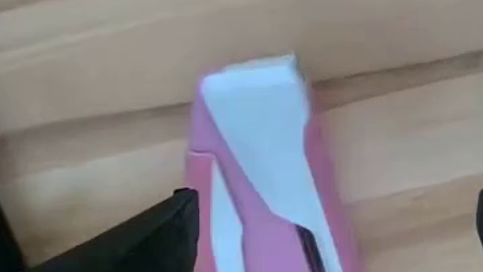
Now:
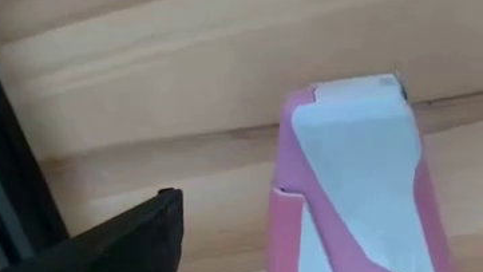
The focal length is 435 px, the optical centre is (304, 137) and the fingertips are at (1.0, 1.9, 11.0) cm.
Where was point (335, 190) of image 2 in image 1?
[242, 151]
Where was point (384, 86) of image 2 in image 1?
[280, 61]
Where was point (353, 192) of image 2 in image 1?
[255, 149]
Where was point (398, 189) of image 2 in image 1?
[292, 146]
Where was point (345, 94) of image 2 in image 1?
[247, 66]
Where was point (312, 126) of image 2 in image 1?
[219, 94]
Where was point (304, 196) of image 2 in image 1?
[214, 155]
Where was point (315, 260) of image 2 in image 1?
[224, 210]
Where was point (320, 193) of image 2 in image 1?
[228, 154]
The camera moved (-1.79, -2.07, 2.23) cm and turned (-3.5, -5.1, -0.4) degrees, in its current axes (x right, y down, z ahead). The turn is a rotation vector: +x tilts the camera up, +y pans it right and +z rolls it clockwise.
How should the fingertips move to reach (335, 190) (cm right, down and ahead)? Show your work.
Same point in image 1: (242, 151)
Lens distortion: small
With the camera's turn undone = (242, 151) rotated by (3.5, 5.1, 0.4) degrees = (281, 124)
Shift in y = 124 - 190 = -66 px
Pixels from centre = 124 - 137 = -13 px
Depth = (focal length × move down - pixels from centre × move ahead) / shift = (435 × (-2.07) - (-13) × 2.23) / (-66) = (-900.45 - (-28.99)) / (-66) = -871.46 / (-66) = 13.2 cm
Right of the camera = (x - centre x) × depth / focal length = (335 - 304) × 13.2 / 435 = 0.9 cm
Down from the camera = (y - centre y) × depth / focal length = (190 - 137) × 13.2 / 435 = 1.6 cm
From the fingertips = (right, down, depth) - fingertips = (0.9, 1.6, 13.2) - (1.0, 1.9, 11.0) = (-0.1, -0.3, 2.2) cm
Between the fingers? no
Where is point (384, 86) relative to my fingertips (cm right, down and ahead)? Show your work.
Same point in image 1: (280, 61)
Lens distortion: small
With the camera's turn undone = (280, 61) rotated by (3.5, 5.1, 0.4) degrees = (319, 33)
Shift in x = 319 - 384 = -65 px
Pixels from centre = 319 - 304 = 15 px
Depth = (focal length × move right - pixels from centre × move ahead) / shift = (435 × (-1.79) - 15 × 2.23) / (-65) = (-778.65 - 33.45) / (-65) = -812.1 / (-65) = 12.5 cm
Right of the camera = (x - centre x) × depth / focal length = (384 - 304) × 12.5 / 435 = 2.3 cm
Down from the camera = (y - centre y) × depth / focal length = (86 - 137) × 12.5 / 435 = -1.5 cm
From the fingertips = (right, down, depth) - fingertips = (2.3, -1.5, 12.5) - (1.0, 1.9, 11.0) = (1.3, -3.4, 1.5) cm
Between the fingers? no
